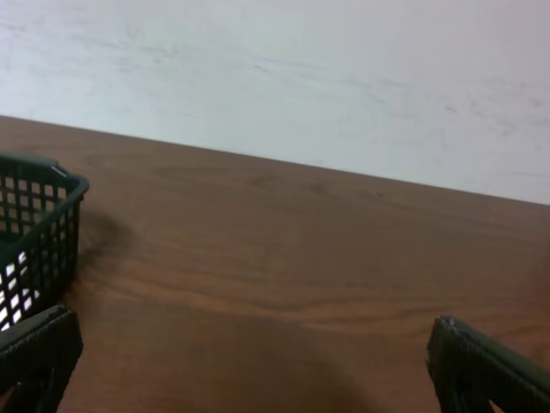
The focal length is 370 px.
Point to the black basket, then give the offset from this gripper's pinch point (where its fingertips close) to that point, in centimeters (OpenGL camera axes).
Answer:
(60,218), offset (-15.1, 2.6, -16.7)

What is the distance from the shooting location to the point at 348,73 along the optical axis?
1.827 feet

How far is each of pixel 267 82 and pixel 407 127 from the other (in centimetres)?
23.3

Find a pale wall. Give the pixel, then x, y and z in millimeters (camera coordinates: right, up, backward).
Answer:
[288,69], at (19, 202, -551)

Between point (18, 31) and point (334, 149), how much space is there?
504mm

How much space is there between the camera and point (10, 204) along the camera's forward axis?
319 millimetres

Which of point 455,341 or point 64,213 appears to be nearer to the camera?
point 455,341

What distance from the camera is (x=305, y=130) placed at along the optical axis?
60.0cm

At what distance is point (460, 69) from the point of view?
1.832 ft

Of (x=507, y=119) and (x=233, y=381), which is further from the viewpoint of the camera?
(x=507, y=119)

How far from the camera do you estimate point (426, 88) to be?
57.1 cm

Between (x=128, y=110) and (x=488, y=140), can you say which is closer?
(x=128, y=110)

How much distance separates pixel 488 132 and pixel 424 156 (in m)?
0.101

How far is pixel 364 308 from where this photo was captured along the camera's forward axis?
360 mm

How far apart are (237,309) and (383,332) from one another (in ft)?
0.432

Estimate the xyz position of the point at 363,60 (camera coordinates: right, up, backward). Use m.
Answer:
(0.128, 0.212, -0.547)

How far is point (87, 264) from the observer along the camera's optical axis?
1.112ft

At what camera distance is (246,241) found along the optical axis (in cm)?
41.6

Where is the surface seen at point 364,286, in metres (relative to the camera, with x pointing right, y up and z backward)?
(0.091, -0.082, -0.388)
